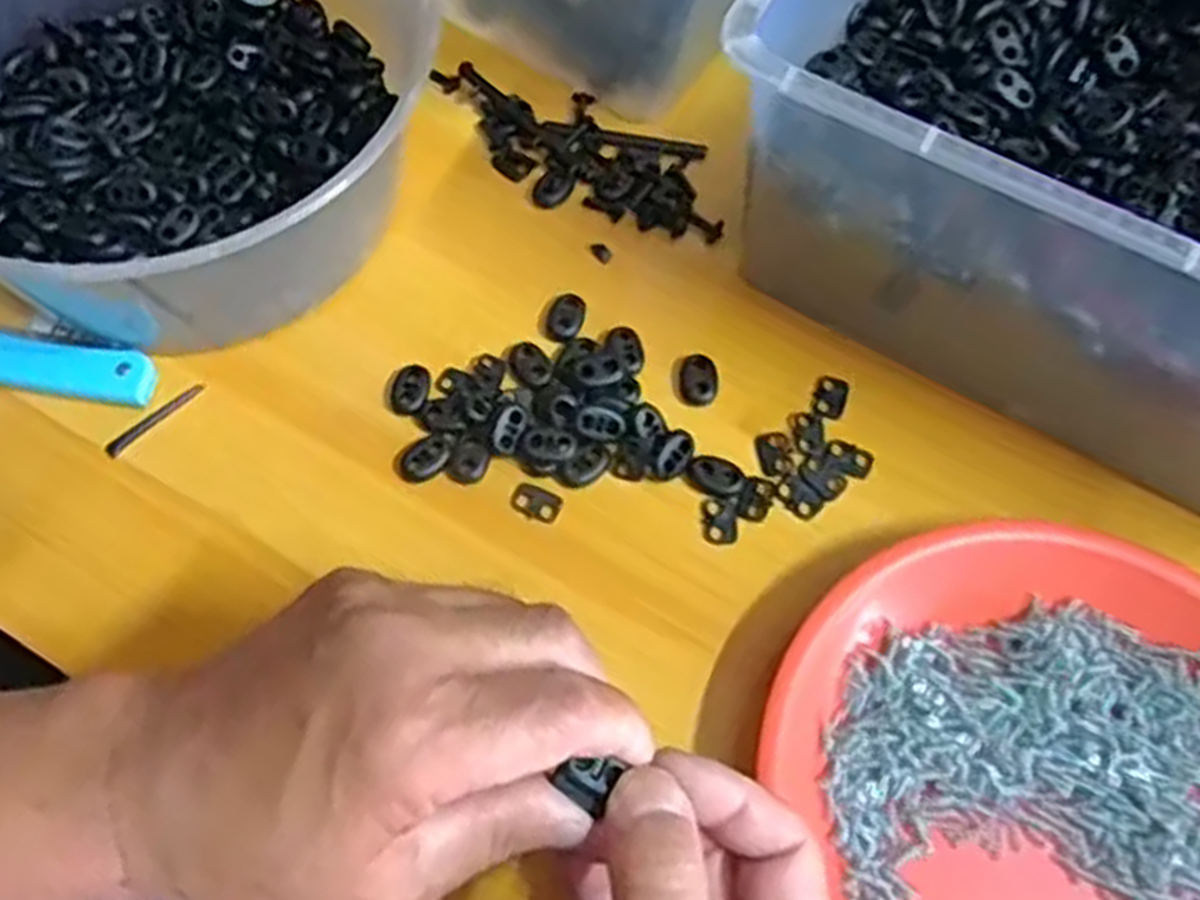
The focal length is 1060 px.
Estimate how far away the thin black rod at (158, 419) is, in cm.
42.3
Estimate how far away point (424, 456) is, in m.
0.410
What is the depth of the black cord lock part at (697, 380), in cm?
42.6
